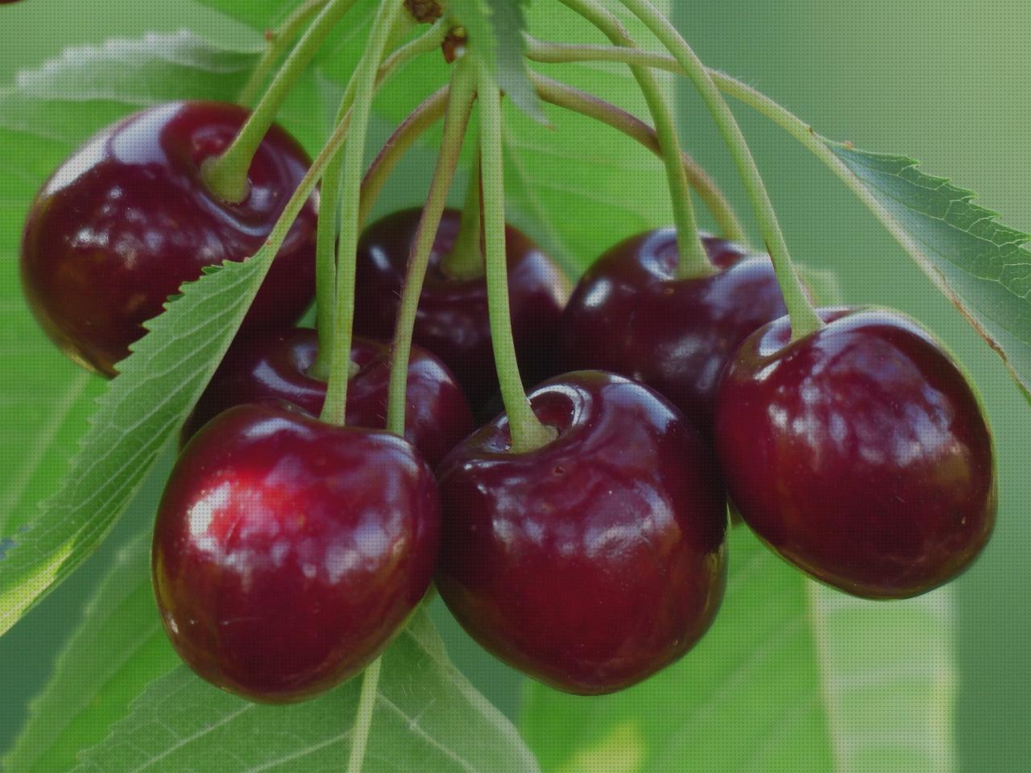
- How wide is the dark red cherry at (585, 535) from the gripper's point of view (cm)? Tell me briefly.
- 2.4 centimetres, roughly.
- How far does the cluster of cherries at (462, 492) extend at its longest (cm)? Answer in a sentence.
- I'd guess 7.3 centimetres.
